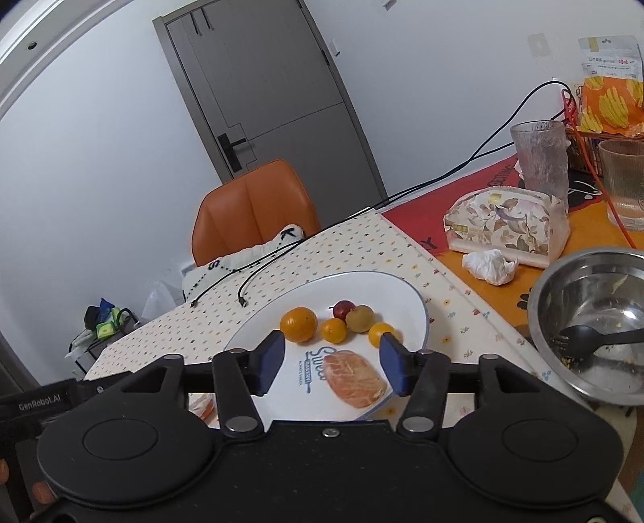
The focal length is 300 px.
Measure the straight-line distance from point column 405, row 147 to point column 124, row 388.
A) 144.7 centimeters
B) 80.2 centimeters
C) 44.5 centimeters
A)
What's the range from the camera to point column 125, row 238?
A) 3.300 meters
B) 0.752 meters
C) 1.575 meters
C)
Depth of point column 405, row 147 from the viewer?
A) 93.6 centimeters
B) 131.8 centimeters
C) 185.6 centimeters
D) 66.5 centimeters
B)
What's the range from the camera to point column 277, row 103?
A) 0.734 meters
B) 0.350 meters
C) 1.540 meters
C)
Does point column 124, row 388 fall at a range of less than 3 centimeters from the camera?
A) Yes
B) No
B)
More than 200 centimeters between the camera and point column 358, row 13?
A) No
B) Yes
A)
